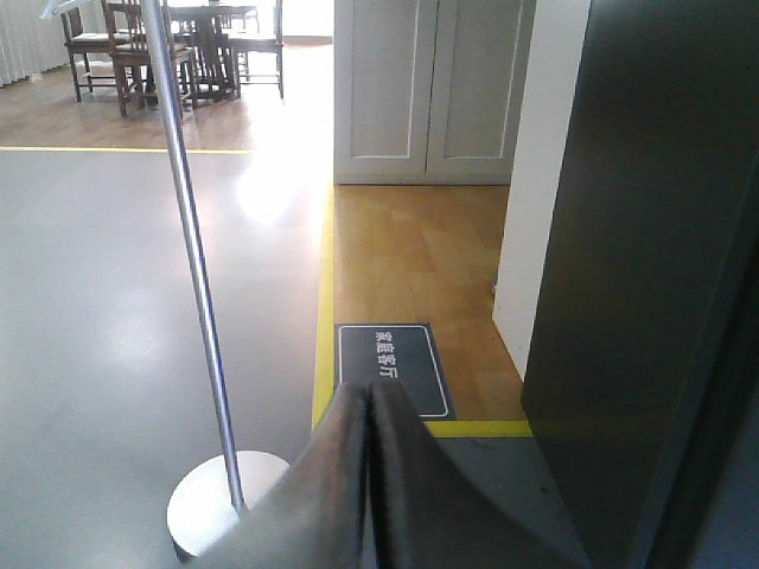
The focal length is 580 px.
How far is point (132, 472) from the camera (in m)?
1.316
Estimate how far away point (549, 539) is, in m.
1.142
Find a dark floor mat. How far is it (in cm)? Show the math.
Position in the image: (390, 368)
Edge pixels: (337, 371), (441, 371)
Size in the image = 441 - 337 = 104 px
Actual size ≈ 29.4 cm
Distance = focal length · actual size / size in the image = 580 · 29.4 / 104 = 164.0 cm
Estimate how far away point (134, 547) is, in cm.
114.5
